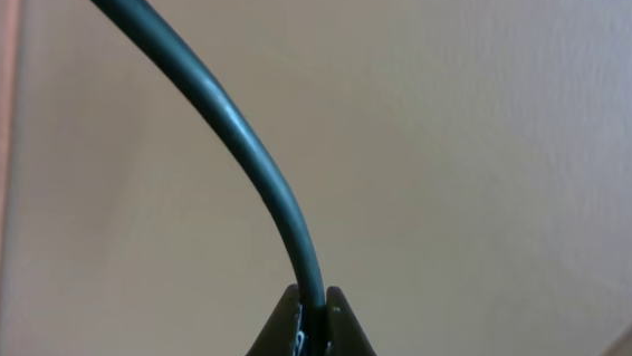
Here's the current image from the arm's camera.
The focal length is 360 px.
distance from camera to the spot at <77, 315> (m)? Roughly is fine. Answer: 0.55 m
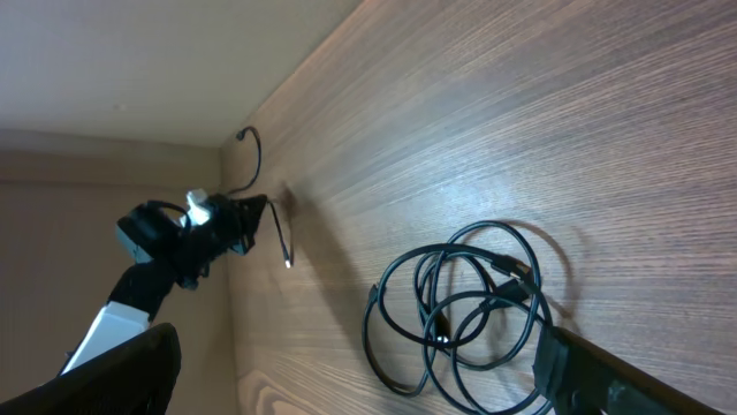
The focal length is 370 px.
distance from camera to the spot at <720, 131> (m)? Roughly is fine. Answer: 0.23 m
